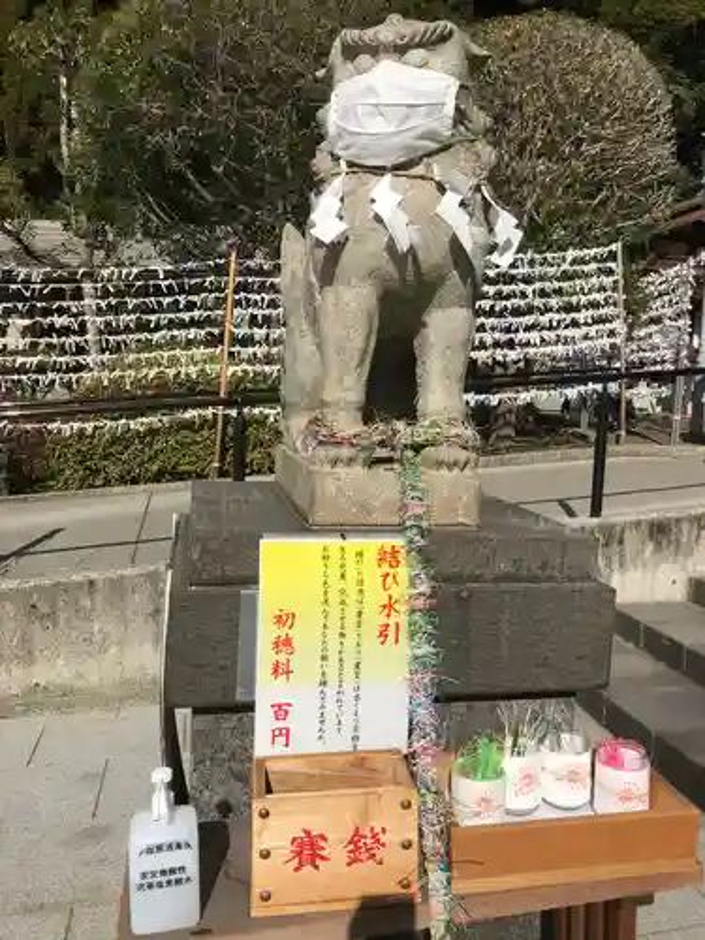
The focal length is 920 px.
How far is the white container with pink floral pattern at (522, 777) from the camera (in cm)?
207.8
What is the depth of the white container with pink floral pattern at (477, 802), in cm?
202.7
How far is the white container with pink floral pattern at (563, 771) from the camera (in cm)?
209.4
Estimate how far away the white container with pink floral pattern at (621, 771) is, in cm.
206.1
